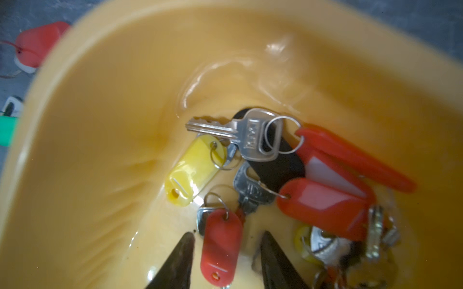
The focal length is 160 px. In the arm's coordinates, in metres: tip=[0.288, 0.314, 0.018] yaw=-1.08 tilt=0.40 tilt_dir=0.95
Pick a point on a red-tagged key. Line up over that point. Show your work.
Red-tagged key: pixel (221, 250)
Spot straight below the gripper: (227, 236)
Error right in the picture ≈ -0.003 m
Error up in the picture ≈ -0.005 m
Picture right, in the arm's axes = (cos(yaw), sin(yaw)) = (cos(-1.08), sin(-1.08)) = (0.471, -0.882)
Picture up, in the arm's axes = (-sin(yaw), cos(yaw)) = (0.882, 0.471)
Move = error right × picture right + error up × picture up = -0.003 × (0.471, -0.882) + (-0.005) × (0.882, 0.471) = (-0.006, 0.000) m
New position = tip + move = (0.288, 0.314) + (-0.006, 0.000) = (0.282, 0.314) m
Length of the move = √((-0.006)² + 0.000²) = 0.006 m
Lined up before moving (within 0.02 m)? 0.006 < 0.02, so yes
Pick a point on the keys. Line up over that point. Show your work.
Keys: pixel (250, 140)
Spot straight below the gripper: (227, 236)
Error right in the picture ≈ 0.011 m
Error up in the picture ≈ 0.053 m
Picture right, in the arm's axes = (cos(yaw), sin(yaw)) = (cos(-1.08), sin(-1.08)) = (0.471, -0.882)
Picture up, in the arm's axes = (-sin(yaw), cos(yaw)) = (0.882, 0.471)
Move = error right × picture right + error up × picture up = 0.011 × (0.471, -0.882) + 0.053 × (0.882, 0.471) = (0.052, 0.015) m
New position = tip + move = (0.288, 0.314) + (0.052, 0.015) = (0.340, 0.329) m
Length of the move = √(0.052² + 0.015²) = 0.054 m
Lined up before moving (within 0.02 m)? 0.054 ≥ 0.02, so no
